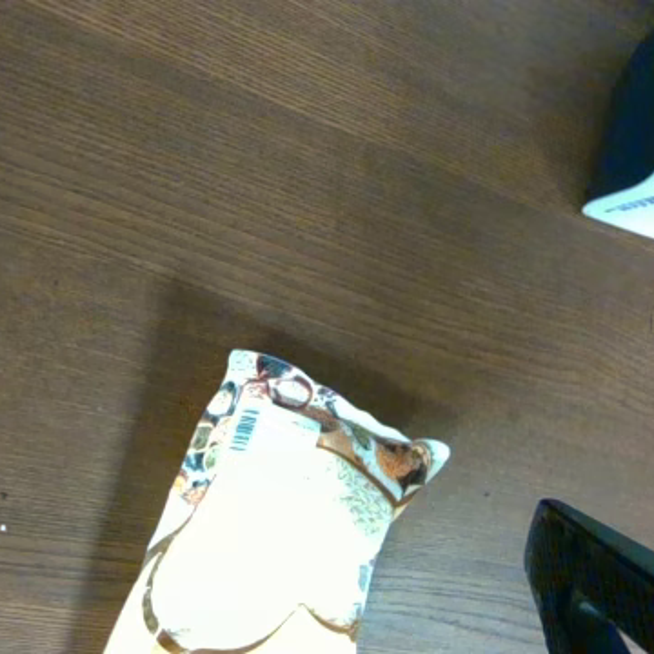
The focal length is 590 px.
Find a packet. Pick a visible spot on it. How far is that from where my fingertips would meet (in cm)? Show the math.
Where the fingertips would meet: pixel (234, 536), depth ≈ 9.5 cm
Packet: pixel (300, 475), depth ≈ 30.7 cm
Ahead = object depth - fingertip depth = 30.7 - 9.5 = 21.2 cm
Right of the fingertips ≈ 3.2 cm
Down from the fingertips ≈ 4.3 cm
Total distance = √(ahead² + right² + down²) = √(21.2² + 3.2² + 4.3²) = 21.9 cm
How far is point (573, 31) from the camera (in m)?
0.355
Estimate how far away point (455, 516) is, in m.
0.364
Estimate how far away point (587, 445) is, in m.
0.388
